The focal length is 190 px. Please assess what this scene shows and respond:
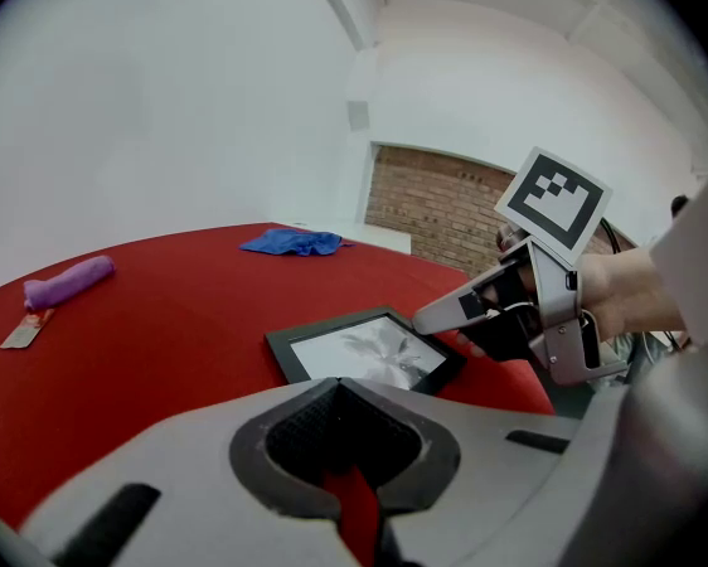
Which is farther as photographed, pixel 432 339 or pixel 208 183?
pixel 208 183

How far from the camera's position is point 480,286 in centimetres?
13.7

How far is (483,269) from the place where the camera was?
1501mm

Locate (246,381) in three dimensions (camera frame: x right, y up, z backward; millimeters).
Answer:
(-76, -70, -114)

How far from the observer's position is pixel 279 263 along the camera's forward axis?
0.34 meters

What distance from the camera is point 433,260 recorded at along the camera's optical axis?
1595 mm

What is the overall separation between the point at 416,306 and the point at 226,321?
0.826 feet

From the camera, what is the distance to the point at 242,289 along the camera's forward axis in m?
0.23

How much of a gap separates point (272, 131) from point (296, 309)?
806 mm

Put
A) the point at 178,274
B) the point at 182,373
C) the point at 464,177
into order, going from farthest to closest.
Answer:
the point at 464,177, the point at 178,274, the point at 182,373

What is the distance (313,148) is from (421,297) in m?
1.02

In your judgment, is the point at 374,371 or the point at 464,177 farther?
the point at 464,177

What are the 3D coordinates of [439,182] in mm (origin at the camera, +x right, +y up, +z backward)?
(697, 818, -1390)

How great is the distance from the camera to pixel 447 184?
4.527ft

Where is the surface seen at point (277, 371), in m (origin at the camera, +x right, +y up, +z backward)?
(-0.057, -0.067, -0.130)

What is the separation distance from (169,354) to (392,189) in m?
1.71

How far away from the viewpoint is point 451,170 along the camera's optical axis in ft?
4.38

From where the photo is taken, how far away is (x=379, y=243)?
2.410 ft

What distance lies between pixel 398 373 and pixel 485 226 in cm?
172.4

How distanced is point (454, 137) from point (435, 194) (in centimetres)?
46.0

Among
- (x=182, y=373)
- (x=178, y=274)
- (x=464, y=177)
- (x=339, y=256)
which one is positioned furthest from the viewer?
(x=464, y=177)

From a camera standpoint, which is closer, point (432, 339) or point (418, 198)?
point (432, 339)

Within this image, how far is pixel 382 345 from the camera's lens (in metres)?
0.17
